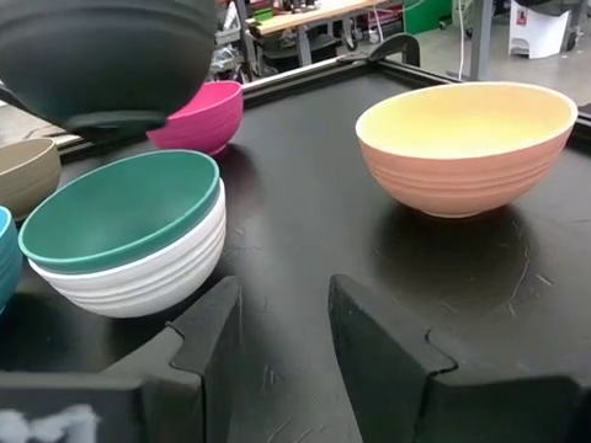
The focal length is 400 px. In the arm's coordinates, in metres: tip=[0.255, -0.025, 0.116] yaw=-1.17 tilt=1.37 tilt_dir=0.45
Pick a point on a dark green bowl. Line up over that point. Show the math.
Dark green bowl: at (117, 206)
Where the gripper would land: below the image
Error right in the image ≈ -0.150 m
Error up in the image ≈ 0.231 m
Image right, in the arm's axes = (cos(yaw), sin(yaw)) = (cos(-1.17), sin(-1.17)) = (0.390, -0.921)
Image up, in the arm's axes = (-sin(yaw), cos(yaw)) = (0.921, 0.390)
Move = error right × image right + error up × image up = -0.150 × (0.390, -0.921) + 0.231 × (0.921, 0.390) = (0.154, 0.228) m
Target = tip + move = (0.255, -0.025) + (0.154, 0.228) = (0.409, 0.203) m
Distance to move = √(0.154² + 0.228²) = 0.275 m
Lined up to begin with (within 0.02 m)? 0.275 ≥ 0.02, so no
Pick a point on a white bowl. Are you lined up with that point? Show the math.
White bowl: at (152, 273)
Where the gripper would land: below the image
Error right in the image ≈ -0.089 m
Error up in the image ≈ 0.112 m
Image right, in the arm's axes = (cos(yaw), sin(yaw)) = (cos(-1.17), sin(-1.17)) = (0.390, -0.921)
Image up, in the arm's axes = (-sin(yaw), cos(yaw)) = (0.921, 0.390)
Move = error right × image right + error up × image up = -0.089 × (0.390, -0.921) + 0.112 × (0.921, 0.390) = (0.068, 0.126) m
Target = tip + move = (0.255, -0.025) + (0.068, 0.126) = (0.323, 0.101) m
Distance to move = √(0.068² + 0.126²) = 0.143 m
Lined up (within 0.02 m)? 0.143 ≥ 0.02, so no
